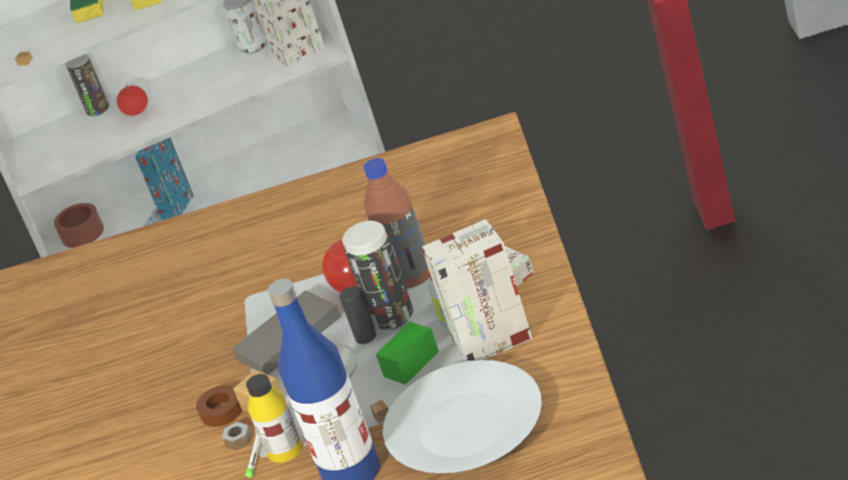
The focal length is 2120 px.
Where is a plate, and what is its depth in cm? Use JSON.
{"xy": [462, 416], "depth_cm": 266.7}
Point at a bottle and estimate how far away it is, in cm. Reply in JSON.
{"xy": [272, 420], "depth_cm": 265.3}
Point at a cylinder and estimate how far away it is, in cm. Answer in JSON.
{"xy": [357, 315], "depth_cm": 281.0}
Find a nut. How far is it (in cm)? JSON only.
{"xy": [236, 436], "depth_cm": 273.1}
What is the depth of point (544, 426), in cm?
261.9
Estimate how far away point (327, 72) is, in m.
4.782
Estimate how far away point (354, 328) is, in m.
2.825
